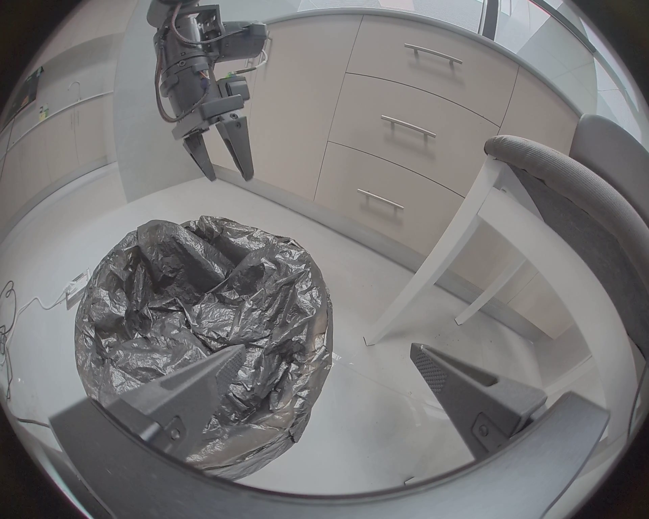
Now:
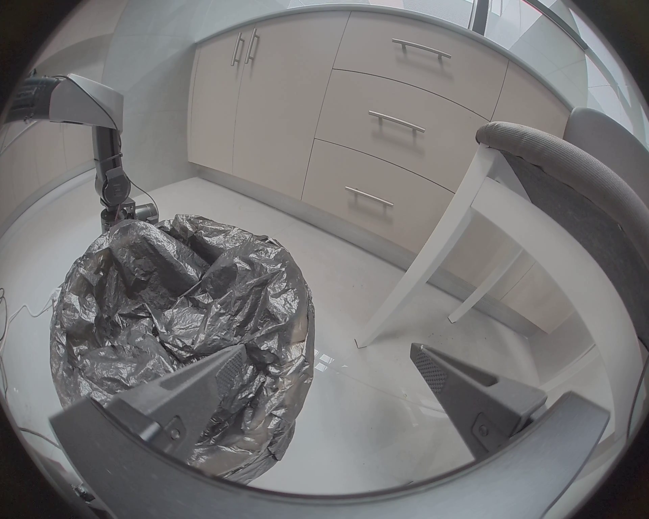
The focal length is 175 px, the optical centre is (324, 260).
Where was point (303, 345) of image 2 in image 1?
[324, 336]
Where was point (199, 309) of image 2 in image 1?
[226, 305]
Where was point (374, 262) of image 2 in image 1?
[383, 262]
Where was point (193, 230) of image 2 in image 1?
[219, 231]
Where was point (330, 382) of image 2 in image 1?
[339, 377]
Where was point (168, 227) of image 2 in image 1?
[194, 227]
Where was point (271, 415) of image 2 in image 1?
[296, 396]
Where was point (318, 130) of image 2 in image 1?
[331, 133]
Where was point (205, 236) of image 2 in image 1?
[230, 237]
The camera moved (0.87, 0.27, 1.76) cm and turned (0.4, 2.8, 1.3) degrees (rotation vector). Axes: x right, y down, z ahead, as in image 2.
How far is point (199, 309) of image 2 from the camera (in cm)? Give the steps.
In image 1: (226, 305)
Lens distortion: too large to triangulate
Depth ≈ 13.6 cm
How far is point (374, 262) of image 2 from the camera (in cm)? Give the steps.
In image 1: (383, 262)
Lens distortion: small
Without the rotation = (383, 262) rotated by (-0.4, -2.8, -1.3) degrees = (374, 262)
Shift in x = 374 - 374 = 0 px, too small to triangulate
Depth ≈ 64.2 cm
